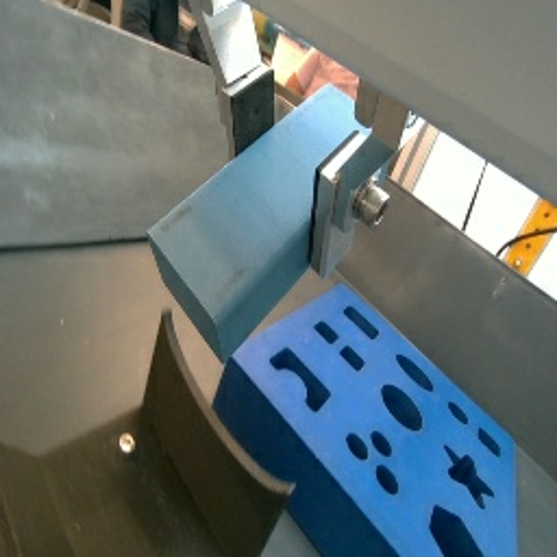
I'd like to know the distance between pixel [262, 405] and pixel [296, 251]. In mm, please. 157
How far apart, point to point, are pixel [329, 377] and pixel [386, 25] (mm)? 258
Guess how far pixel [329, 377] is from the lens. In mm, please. 302
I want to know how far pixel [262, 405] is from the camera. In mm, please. 256
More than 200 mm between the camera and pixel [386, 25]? nope
